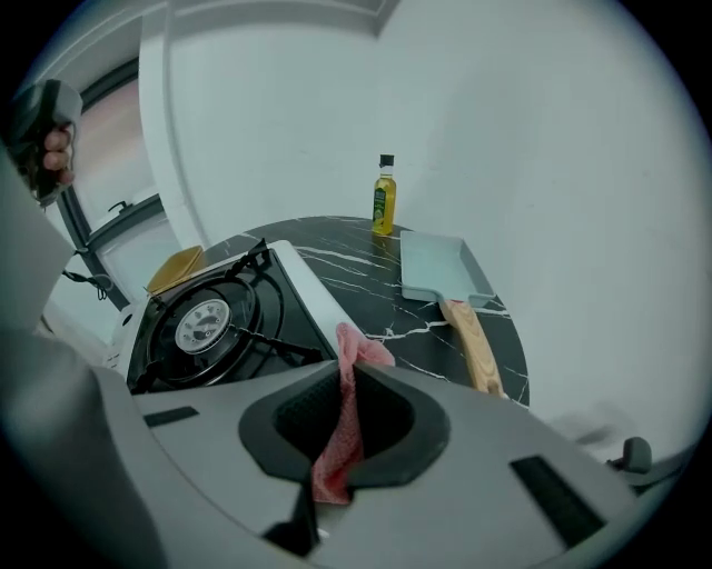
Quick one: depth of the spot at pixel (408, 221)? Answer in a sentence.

From where the picture was taken, the spot at pixel (408, 221) is about 76.3 cm away.

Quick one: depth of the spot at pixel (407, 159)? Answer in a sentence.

From where the picture was taken, the spot at pixel (407, 159) is about 62.8 cm away.

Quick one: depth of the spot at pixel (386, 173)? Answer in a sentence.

From where the picture was taken, the spot at pixel (386, 173) is about 37.1 cm away.

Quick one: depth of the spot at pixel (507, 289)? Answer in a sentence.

From where the picture was taken, the spot at pixel (507, 289) is about 43.8 cm away.

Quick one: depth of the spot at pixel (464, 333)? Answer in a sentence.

From where the picture was taken, the spot at pixel (464, 333) is about 16.0 cm away.

